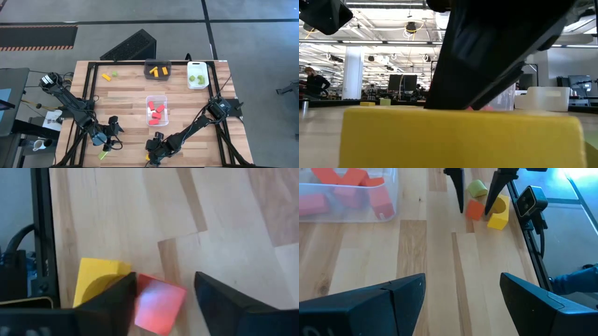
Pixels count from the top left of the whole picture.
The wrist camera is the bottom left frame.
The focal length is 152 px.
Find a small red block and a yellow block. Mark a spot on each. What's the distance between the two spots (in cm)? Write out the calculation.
Small red block: at (159, 303), depth ~ 9.9 cm
Yellow block: at (101, 280), depth ~ 10.6 cm
Gap in the image plane ~ 4.3 cm
Depth gap = 10.6 - 9.9 = 0.7 cm
Straight-line distance = sqrt(gap in the image plane**2 + depth gap**2) = sqrt(4.3**2 + 0.7**2) = 4.4 cm
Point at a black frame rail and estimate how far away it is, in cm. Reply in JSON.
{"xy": [41, 238], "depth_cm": 15.0}
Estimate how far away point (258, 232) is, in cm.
12.0
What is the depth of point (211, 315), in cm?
8.1
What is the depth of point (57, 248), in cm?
14.6
